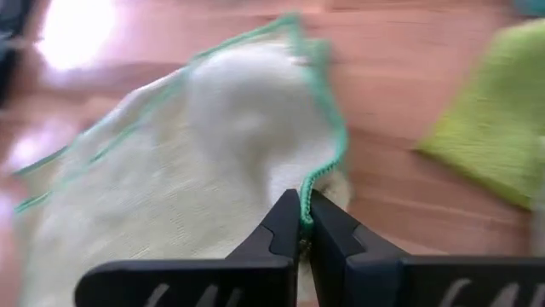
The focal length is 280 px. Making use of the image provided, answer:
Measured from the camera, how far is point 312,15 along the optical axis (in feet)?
0.645

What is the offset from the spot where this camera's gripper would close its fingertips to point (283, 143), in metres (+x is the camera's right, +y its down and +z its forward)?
(-0.006, -0.025, 0.069)

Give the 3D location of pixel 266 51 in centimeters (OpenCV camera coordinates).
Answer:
(-0.7, -7.2, 19.2)

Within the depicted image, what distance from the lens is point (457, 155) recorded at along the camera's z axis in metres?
0.139

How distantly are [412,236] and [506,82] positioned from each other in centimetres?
8.9

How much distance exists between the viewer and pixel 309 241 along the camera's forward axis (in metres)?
0.089

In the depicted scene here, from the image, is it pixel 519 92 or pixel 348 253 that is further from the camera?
pixel 519 92

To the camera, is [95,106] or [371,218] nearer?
[371,218]

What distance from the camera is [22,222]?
0.977 feet

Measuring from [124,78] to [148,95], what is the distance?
56 mm

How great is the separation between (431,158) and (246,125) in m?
0.114

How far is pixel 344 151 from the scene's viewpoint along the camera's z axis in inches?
6.53

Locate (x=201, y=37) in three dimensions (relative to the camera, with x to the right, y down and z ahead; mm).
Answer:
(-66, -104, 242)

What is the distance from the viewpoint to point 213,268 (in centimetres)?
3.5

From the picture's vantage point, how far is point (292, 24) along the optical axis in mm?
202

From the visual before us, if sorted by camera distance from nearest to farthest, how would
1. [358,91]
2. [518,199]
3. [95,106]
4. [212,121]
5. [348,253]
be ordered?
[348,253] → [518,199] → [358,91] → [212,121] → [95,106]

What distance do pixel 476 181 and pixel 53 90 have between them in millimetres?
437

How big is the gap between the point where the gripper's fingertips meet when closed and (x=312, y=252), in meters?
0.025

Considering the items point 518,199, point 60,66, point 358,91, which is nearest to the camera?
point 518,199

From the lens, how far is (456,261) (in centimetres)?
3.5

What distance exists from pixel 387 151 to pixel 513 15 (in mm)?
94

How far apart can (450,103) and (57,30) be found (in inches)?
18.36

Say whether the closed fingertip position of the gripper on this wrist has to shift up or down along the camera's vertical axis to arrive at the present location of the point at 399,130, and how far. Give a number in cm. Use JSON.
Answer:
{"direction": "up", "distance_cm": 3.2}

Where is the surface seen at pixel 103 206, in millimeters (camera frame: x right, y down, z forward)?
(-154, 47, 243)

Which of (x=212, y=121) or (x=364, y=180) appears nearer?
(x=364, y=180)

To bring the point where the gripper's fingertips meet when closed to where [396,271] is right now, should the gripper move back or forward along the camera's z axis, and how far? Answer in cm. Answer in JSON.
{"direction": "back", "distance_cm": 7.0}

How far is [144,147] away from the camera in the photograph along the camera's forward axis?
0.237 meters
